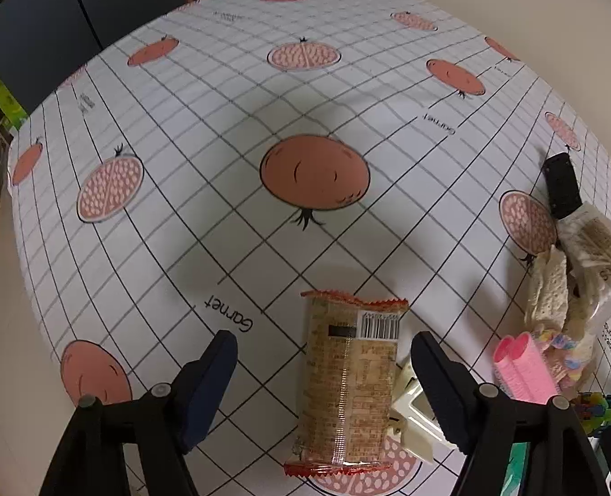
foreground pick, pixel [516, 385] vs pixel [461, 215]:
Pixel [516, 385]
depth of the snack packet at [348, 385]:
11.1cm
more distant of pixel [296, 134] / pixel [242, 493]:
Pixel [296, 134]
camera distance pixel [188, 266] minus pixel [310, 404]:
4.1cm
pixel [443, 288] depth:
15.2cm
